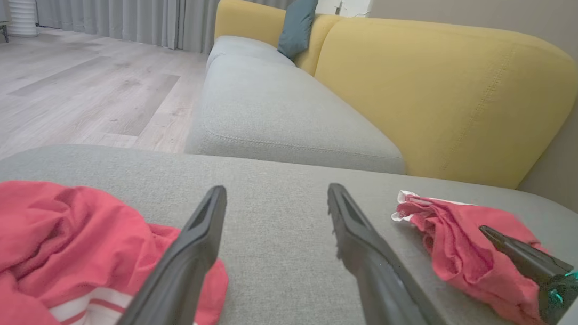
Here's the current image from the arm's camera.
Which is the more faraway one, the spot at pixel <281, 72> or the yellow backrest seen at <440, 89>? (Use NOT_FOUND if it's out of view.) The spot at pixel <281, 72>
